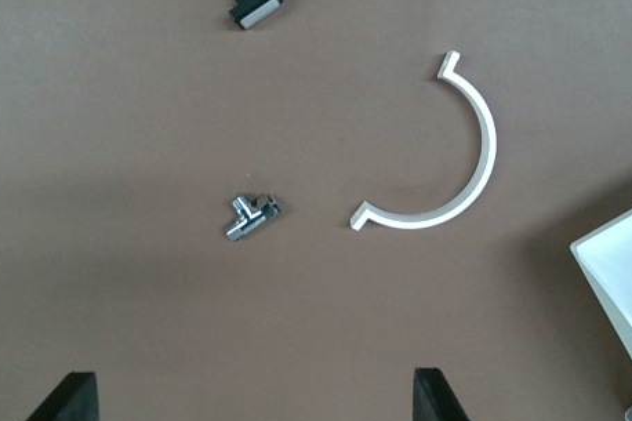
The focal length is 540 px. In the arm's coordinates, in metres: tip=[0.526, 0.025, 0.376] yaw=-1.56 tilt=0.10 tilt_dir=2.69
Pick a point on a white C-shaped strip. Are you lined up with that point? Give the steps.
White C-shaped strip: pixel (416, 221)
Where the gripper would land: (300, 173)
Error right in the image ≈ 0.114 m
Error up in the image ≈ -0.048 m
Image right, in the arm's axes = (cos(yaw), sin(yaw)) = (cos(-1.56), sin(-1.56)) = (0.011, -1.000)
Image up, in the arm's axes = (-sin(yaw), cos(yaw)) = (1.000, 0.011)
Move = error right × image right + error up × image up = 0.114 × (0.011, -1.000) + (-0.048) × (1.000, 0.011) = (-0.047, -0.115) m
Goal = tip + move = (0.526, 0.025) + (-0.047, -0.115) = (0.479, -0.090) m
Length of the move = √((-0.047)² + (-0.115)²) = 0.124 m
Lined up (within 0.02 m)? 0.124 ≥ 0.02, so no
